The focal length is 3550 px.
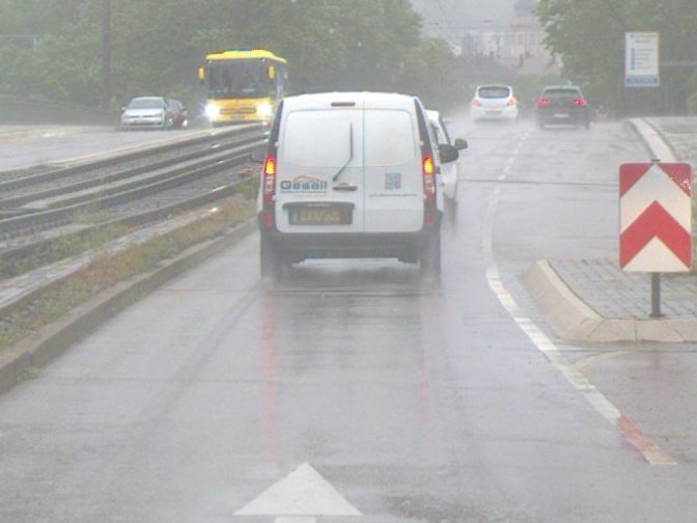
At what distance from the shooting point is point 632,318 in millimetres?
24734

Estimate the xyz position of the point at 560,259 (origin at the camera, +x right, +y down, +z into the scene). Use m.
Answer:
(1.48, -0.01, 24.84)

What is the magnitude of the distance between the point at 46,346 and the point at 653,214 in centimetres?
500

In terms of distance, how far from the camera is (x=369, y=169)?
3300cm

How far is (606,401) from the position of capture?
2485cm

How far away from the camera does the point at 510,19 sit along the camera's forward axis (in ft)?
81.2

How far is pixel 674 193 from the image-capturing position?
24754 mm

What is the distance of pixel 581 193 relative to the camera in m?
24.9

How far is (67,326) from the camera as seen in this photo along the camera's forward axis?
23.6 meters

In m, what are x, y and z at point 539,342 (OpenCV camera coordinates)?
(1.34, 0.56, 24.83)

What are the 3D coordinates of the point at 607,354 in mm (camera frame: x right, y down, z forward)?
(1801, 641, 24751)

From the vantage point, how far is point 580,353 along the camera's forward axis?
921 inches

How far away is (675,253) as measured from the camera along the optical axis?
24.8 metres
